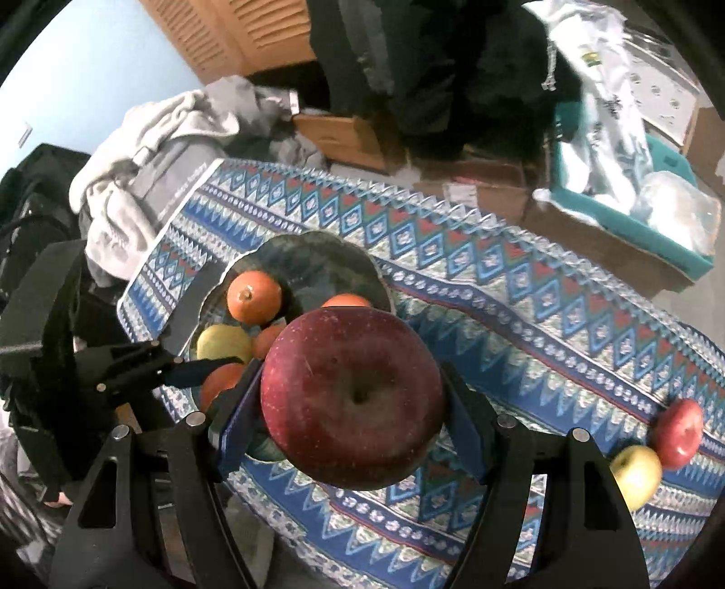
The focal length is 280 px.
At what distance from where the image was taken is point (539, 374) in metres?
0.201

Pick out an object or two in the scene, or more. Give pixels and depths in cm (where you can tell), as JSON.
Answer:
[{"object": "patterned cloth", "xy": [521, 290], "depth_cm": 22.4}, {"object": "big red apple", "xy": [354, 399], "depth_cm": 8.3}, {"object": "teal bin", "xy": [628, 221]}, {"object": "small red apple", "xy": [678, 432]}, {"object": "yellow apple", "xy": [636, 475]}]

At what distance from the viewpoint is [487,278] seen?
0.753ft

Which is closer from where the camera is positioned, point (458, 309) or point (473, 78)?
point (458, 309)

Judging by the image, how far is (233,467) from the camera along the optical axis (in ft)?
0.225

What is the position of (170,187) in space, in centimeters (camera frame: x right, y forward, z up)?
(-38.5, 47.6, 22.6)

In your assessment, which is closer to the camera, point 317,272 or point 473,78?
point 317,272

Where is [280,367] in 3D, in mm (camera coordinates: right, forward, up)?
(-23, 88, -25)

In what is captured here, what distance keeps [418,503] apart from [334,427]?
182 millimetres

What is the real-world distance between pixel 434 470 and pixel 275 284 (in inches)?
9.89

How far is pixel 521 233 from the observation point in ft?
0.785

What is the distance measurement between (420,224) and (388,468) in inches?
10.48

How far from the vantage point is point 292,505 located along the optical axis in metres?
0.212

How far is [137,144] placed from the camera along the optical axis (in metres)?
0.388

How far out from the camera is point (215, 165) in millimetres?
501

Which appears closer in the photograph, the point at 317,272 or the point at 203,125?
the point at 317,272

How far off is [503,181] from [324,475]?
67.4 cm

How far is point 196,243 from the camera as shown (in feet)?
1.436
